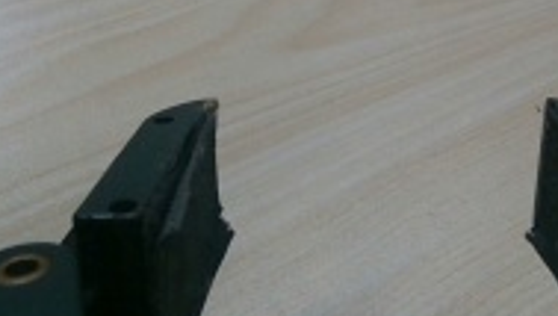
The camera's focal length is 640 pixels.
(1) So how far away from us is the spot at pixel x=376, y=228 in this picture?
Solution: 16.1 cm
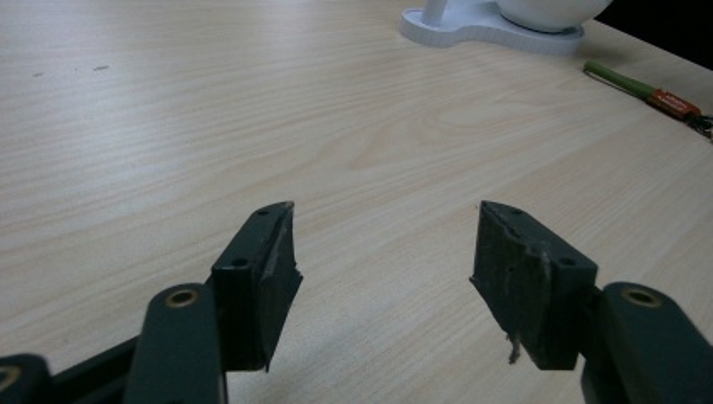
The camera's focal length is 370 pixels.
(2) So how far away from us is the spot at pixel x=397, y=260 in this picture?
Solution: 16.6 cm
